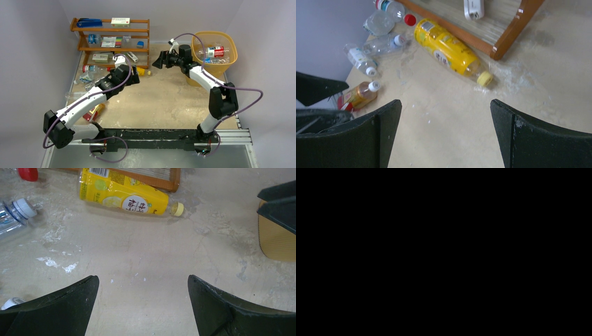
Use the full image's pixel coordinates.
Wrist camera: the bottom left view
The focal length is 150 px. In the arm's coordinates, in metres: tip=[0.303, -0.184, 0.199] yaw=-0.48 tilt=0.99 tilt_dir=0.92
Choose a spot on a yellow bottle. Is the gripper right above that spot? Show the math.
Yellow bottle: pixel (125, 198)
Where the gripper would land: (123, 274)
Error right in the picture ≈ -0.008 m
Error up in the picture ≈ 0.143 m
Picture right, in the arm's axes = (cos(yaw), sin(yaw)) = (cos(-0.48), sin(-0.48)) = (0.887, -0.462)
Picture up, in the arm's axes = (-sin(yaw), cos(yaw)) = (0.462, 0.887)
Move = error right × picture right + error up × picture up = -0.008 × (0.887, -0.462) + 0.143 × (0.462, 0.887) = (0.059, 0.131) m
Target = tip + move = (0.303, -0.184) + (0.059, 0.131) = (0.362, -0.053) m
Distance to move = √(0.059² + 0.131²) = 0.144 m
Lined up (within 0.02 m)? 0.144 ≥ 0.02, so no
